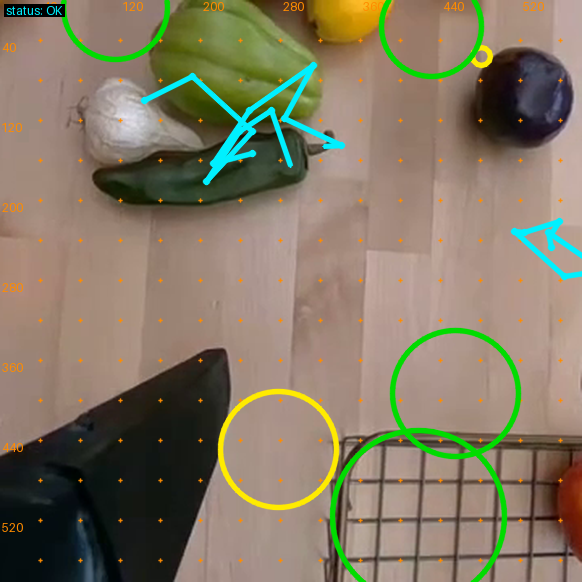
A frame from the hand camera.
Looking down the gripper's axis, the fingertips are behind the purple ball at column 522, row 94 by 0.275 metres.
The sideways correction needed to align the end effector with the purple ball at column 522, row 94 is 0.101 metres to the right.
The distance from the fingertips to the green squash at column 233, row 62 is 0.259 metres.
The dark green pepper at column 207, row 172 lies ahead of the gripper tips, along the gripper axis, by 0.223 metres.
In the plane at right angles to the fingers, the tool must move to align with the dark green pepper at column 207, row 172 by 0.098 metres to the left and 0.013 metres up.
